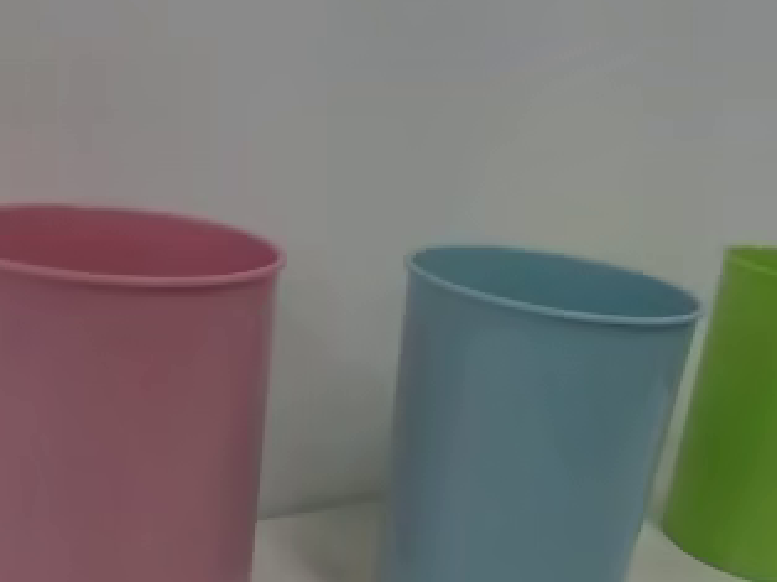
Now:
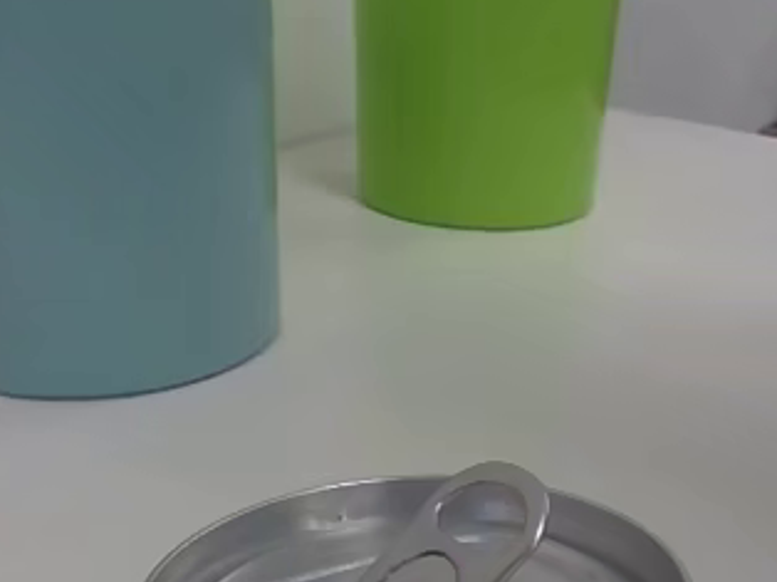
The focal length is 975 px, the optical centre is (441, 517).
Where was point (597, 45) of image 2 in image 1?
out of view
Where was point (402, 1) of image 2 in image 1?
[730, 414]
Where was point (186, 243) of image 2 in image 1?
out of view
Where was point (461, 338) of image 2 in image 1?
out of view
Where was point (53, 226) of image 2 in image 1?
out of view
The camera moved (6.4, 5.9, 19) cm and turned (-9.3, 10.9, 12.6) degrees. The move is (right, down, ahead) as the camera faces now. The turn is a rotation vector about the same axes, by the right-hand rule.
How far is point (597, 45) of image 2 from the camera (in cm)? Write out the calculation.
Same point in image 1: out of view, so can't triangulate
Estimated depth ≈ 54.3 cm
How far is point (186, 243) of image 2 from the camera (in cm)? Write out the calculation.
Same point in image 1: out of view, so can't triangulate
Estimated depth ≈ 36.1 cm
